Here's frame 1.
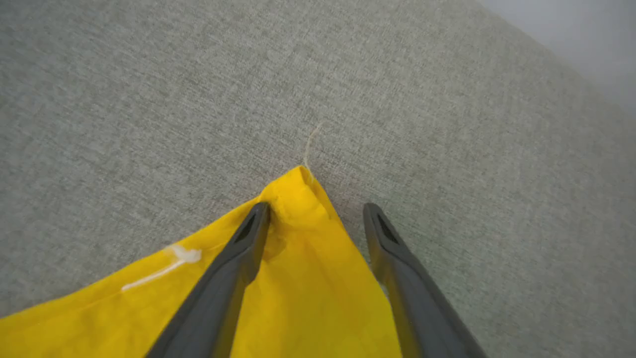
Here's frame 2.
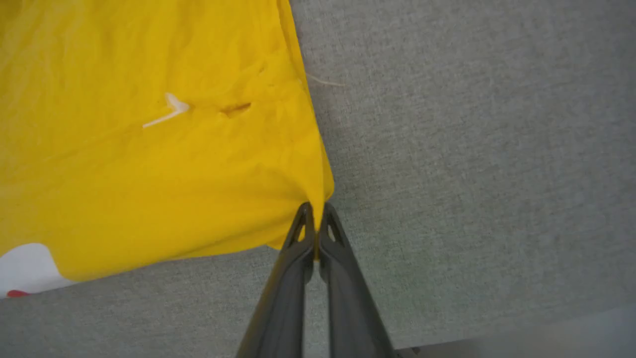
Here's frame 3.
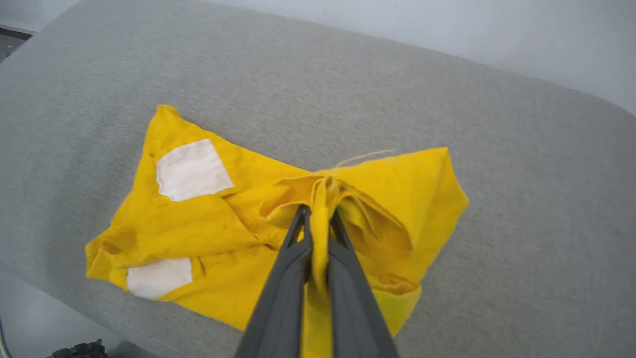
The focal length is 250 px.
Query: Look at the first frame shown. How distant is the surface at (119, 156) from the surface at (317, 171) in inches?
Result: 3.4 inches
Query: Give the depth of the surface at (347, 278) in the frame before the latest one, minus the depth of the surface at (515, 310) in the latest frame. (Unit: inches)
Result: -5.9 inches
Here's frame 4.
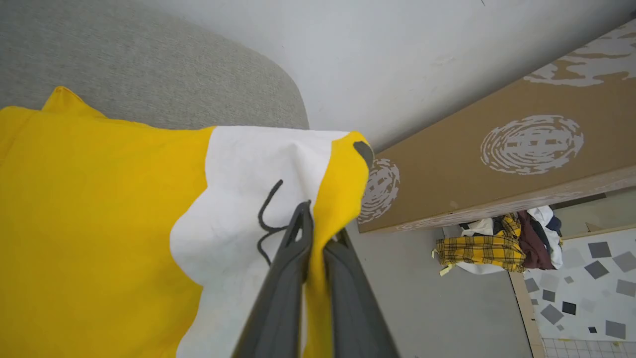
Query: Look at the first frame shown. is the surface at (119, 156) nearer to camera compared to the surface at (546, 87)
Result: Yes
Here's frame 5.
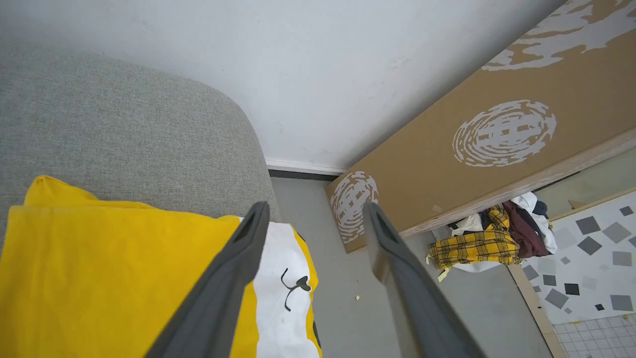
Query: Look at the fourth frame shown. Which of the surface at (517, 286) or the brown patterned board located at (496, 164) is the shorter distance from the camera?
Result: The brown patterned board located at (496, 164)
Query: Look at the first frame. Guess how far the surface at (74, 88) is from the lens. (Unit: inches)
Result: 4.0 inches
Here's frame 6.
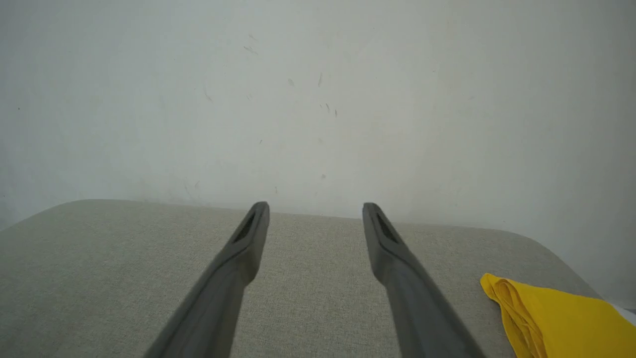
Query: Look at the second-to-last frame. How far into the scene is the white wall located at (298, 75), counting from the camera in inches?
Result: 19.1 inches
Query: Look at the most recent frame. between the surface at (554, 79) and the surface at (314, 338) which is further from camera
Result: The surface at (554, 79)
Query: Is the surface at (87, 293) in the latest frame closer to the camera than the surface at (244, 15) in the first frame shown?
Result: No
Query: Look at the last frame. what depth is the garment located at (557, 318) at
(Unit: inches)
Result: 9.3 inches
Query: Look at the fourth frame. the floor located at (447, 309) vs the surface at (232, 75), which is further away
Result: The floor located at (447, 309)
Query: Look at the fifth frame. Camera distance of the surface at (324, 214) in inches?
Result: 31.3 inches
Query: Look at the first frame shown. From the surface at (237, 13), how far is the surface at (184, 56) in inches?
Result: 1.4 inches
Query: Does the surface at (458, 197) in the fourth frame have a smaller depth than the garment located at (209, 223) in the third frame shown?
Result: No
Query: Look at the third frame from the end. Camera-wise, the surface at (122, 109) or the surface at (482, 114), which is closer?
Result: The surface at (122, 109)
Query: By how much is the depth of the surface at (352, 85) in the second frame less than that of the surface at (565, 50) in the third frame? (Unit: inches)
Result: 11.4 inches
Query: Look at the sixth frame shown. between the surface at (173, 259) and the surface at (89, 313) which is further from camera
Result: The surface at (173, 259)
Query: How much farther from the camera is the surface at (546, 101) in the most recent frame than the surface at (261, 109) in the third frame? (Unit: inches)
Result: 6.2 inches
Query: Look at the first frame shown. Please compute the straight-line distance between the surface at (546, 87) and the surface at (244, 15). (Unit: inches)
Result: 7.7 inches
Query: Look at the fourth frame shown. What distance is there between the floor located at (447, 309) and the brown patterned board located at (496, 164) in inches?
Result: 26.4 inches
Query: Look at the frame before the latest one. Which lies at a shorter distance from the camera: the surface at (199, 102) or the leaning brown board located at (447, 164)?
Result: The surface at (199, 102)
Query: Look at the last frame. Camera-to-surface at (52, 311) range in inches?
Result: 10.7 inches
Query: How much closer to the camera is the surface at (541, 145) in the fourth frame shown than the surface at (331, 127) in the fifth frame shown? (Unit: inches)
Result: 7.6 inches
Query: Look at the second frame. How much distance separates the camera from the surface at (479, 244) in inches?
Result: 4.7 inches
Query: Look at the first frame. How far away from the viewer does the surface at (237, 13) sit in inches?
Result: 4.8 inches
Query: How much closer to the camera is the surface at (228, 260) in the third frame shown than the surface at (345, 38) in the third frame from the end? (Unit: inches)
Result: 9.1 inches
